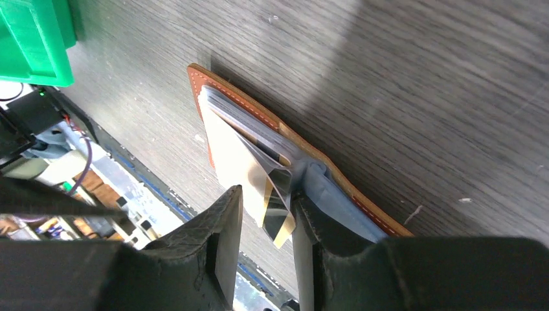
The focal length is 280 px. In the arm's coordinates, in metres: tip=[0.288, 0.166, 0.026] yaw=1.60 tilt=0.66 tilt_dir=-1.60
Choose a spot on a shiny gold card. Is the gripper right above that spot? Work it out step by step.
Shiny gold card: at (280, 223)
Spot straight below the gripper: (265, 193)
Offset right in the picture ≈ 0.014 m
Offset up in the picture ≈ -0.011 m
Picture right, in the arm's axes = (cos(yaw), sin(yaw)) = (cos(1.60), sin(1.60)) = (-0.029, 1.000)
Picture up, in the arm's axes = (-sin(yaw), cos(yaw)) = (-1.000, -0.029)
Move = offset right × picture right + offset up × picture up = 0.014 × (-0.029, 1.000) + (-0.011) × (-1.000, -0.029) = (0.011, 0.014) m
Target = tip + move = (0.288, 0.166) + (0.011, 0.014) = (0.299, 0.180) m
Length of the move = √(0.011² + 0.014²) = 0.018 m
Lined up (within 0.02 m)? 0.018 < 0.02, so yes
